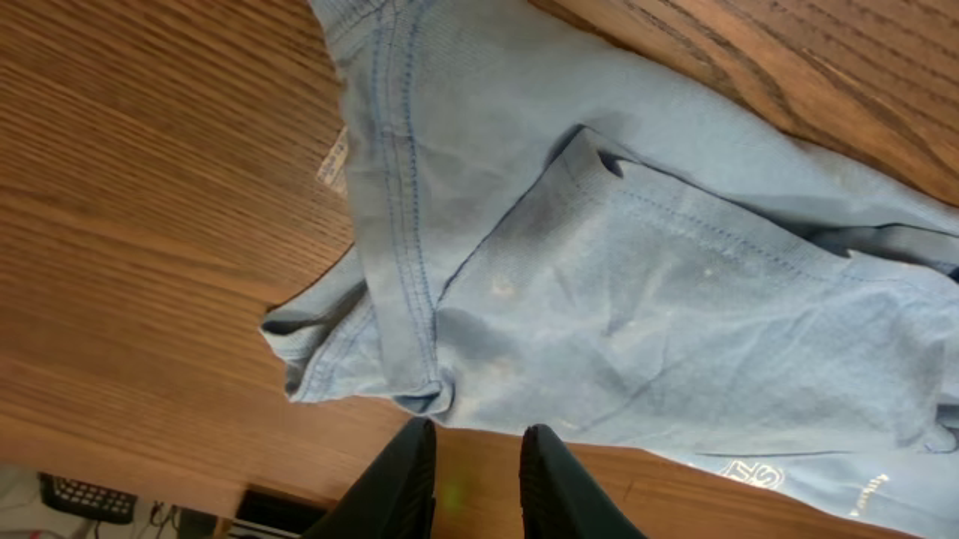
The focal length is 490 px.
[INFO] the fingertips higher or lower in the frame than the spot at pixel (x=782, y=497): Higher.
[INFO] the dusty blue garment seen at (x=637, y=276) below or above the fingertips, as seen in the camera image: Above.
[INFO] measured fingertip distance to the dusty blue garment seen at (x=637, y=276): 10.1cm.
